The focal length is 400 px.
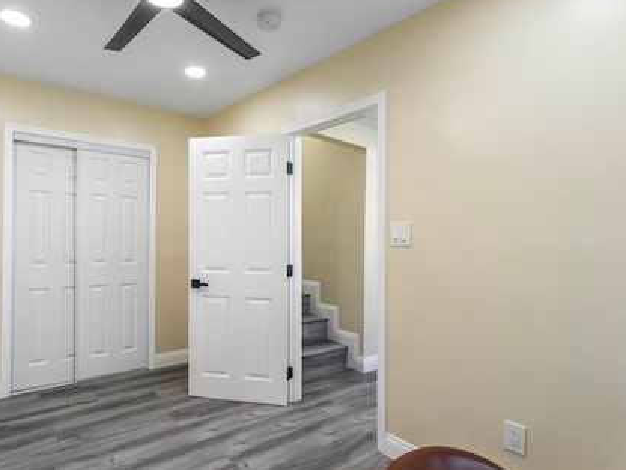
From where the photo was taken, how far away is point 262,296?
298cm

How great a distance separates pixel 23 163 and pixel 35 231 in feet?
1.81

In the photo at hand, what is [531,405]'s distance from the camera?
6.14ft

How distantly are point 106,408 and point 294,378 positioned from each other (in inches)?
55.0

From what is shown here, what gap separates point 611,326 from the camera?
5.52 feet

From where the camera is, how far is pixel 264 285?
298 centimetres

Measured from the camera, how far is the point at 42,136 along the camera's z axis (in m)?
2.92

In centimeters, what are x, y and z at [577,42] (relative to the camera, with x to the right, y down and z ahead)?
(104, -77, 176)

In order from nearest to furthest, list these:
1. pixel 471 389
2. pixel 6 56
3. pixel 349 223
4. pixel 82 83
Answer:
pixel 471 389, pixel 6 56, pixel 82 83, pixel 349 223

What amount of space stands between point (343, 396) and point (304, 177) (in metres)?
2.43

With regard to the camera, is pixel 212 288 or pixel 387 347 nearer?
pixel 387 347

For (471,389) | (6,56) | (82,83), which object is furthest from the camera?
(82,83)

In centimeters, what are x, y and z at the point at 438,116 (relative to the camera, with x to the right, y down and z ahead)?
(63, -62, 219)

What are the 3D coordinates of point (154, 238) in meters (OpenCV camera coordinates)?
(-1.53, 0.03, 3.58)

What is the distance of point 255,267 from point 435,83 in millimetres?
1705

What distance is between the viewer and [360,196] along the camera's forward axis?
4066 millimetres

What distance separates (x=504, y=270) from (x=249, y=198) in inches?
70.3

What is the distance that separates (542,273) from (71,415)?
2.96 metres

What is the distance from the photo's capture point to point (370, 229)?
4.07m

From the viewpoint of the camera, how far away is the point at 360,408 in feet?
9.86

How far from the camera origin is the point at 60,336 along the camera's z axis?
10.1ft

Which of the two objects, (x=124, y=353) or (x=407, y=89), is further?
(x=124, y=353)

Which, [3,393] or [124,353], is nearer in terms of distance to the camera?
[3,393]
